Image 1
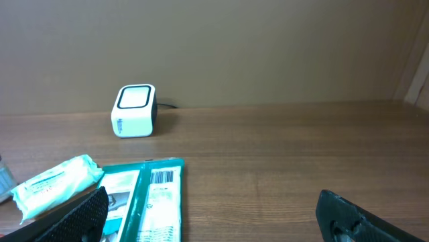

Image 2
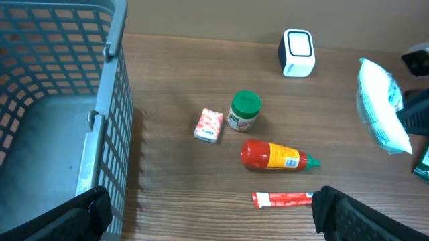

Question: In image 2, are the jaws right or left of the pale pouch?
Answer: Left.

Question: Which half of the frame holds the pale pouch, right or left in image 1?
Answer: Left.

